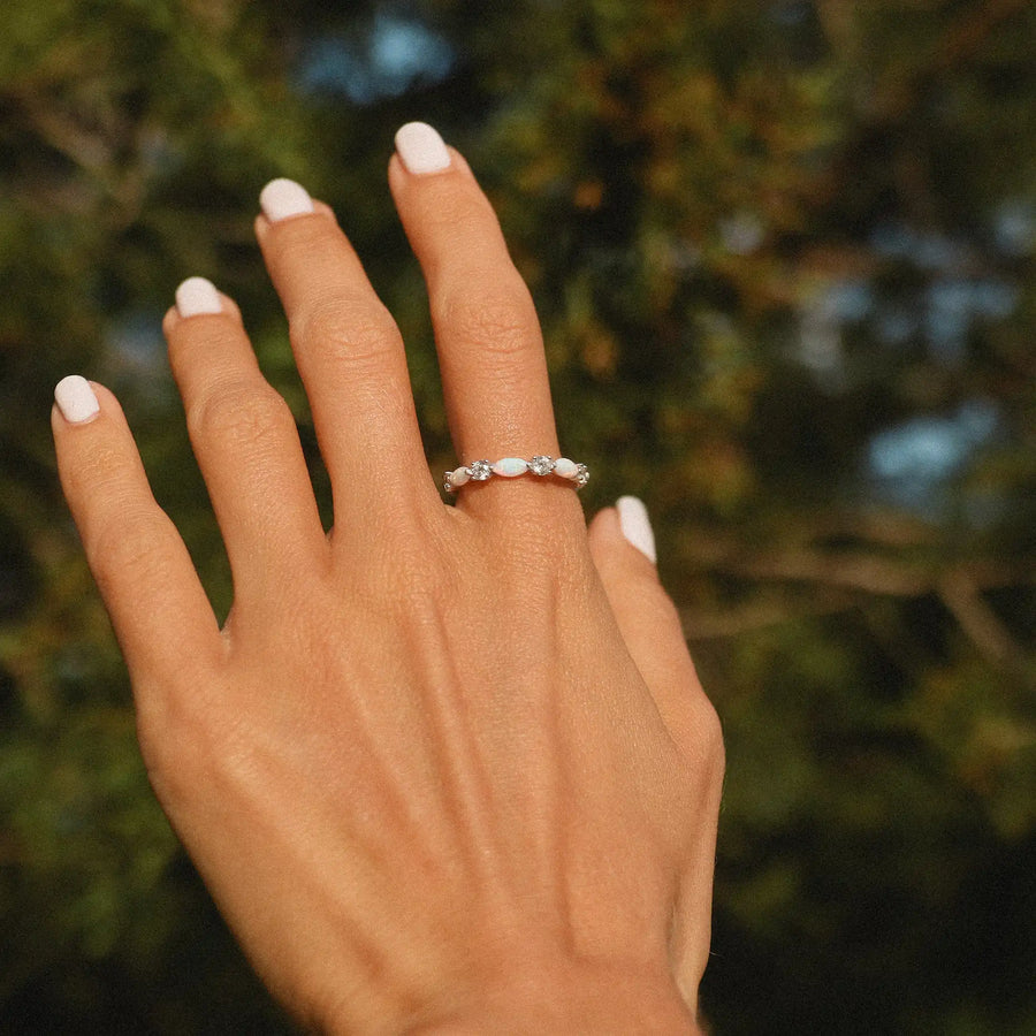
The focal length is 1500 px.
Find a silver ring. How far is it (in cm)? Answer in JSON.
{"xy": [516, 470], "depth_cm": 21.9}
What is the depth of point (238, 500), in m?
0.220
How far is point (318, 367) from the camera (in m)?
0.222
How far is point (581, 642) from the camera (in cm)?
22.0
